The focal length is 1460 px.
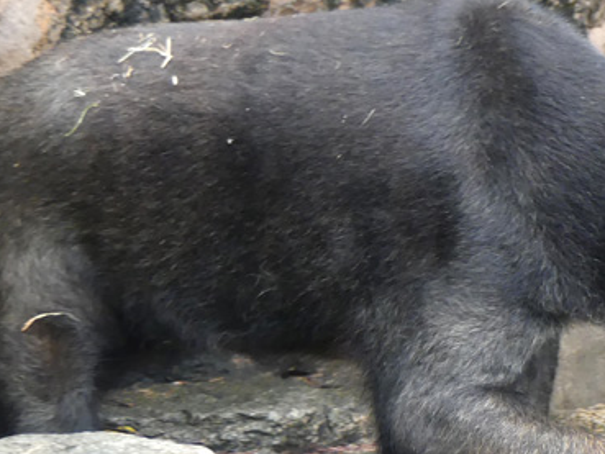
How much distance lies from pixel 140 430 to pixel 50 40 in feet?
5.00

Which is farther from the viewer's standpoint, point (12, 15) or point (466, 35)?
point (12, 15)

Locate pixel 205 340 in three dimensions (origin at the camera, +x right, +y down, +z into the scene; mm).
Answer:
(-304, 357, 4624)

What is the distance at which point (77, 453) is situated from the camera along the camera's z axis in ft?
11.6

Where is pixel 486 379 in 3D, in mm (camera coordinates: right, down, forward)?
(513, 426, 4044)

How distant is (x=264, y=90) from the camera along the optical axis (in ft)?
14.3

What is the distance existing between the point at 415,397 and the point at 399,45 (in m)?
1.09

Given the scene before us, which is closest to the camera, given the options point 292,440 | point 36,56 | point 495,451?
point 495,451

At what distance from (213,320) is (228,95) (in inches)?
28.1

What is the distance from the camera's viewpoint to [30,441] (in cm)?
362

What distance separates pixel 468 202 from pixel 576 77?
56 cm

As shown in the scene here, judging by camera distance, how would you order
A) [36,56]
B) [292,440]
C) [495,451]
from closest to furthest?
[495,451], [36,56], [292,440]

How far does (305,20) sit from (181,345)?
43.3 inches

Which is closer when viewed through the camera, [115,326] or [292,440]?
[115,326]

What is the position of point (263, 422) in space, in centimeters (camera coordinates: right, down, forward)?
(-16, 79, 592)

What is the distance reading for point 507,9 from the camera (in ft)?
14.7

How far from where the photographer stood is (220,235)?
4.46m

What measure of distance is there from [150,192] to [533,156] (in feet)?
3.76

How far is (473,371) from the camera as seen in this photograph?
403 cm

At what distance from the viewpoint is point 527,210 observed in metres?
4.19

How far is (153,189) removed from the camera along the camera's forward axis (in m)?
4.41

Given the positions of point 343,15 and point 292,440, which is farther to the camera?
point 292,440

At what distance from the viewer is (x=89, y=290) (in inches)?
177
